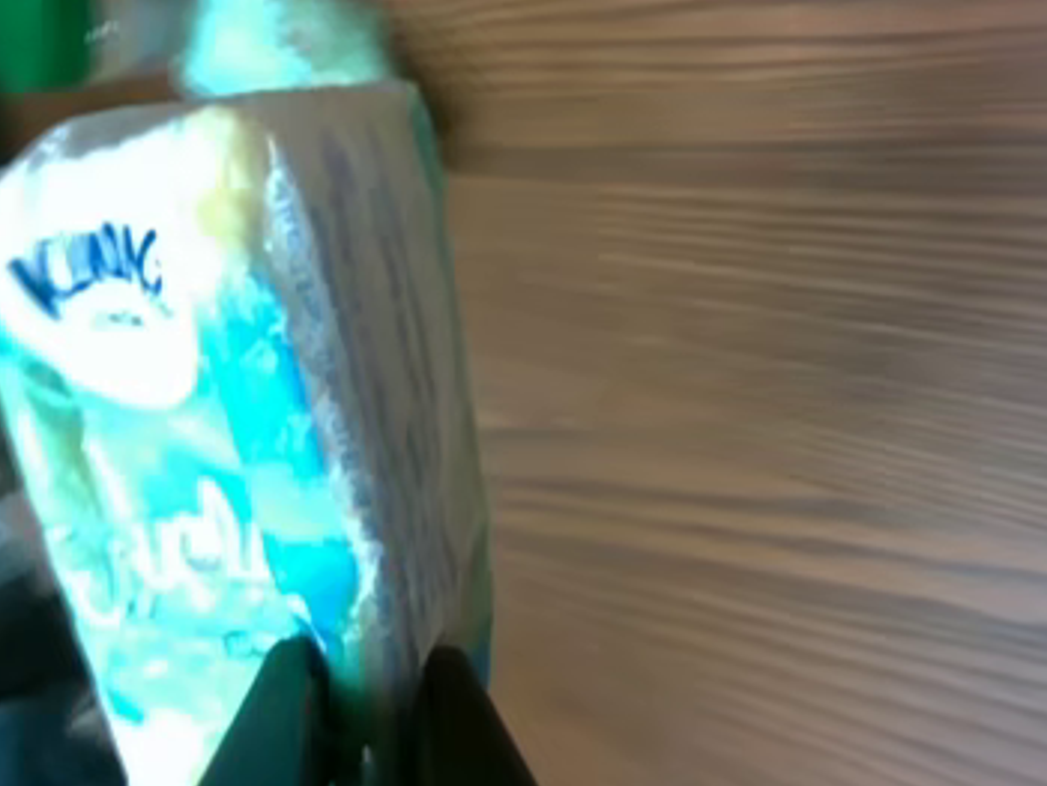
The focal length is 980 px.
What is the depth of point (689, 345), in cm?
26.8
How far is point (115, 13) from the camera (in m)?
0.341
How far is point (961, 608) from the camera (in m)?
0.231
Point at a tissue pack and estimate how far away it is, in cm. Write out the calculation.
Location: (204, 270)
Edge pixels: (161, 108), (311, 637)
Apparent size = √((311 − 161)² + (637 − 108)²) = 550 px
True size ≈ 4.8 cm
Depth = focal length × true size ÷ apparent size = 980 × 4.8 ÷ 550 = 8.6 cm
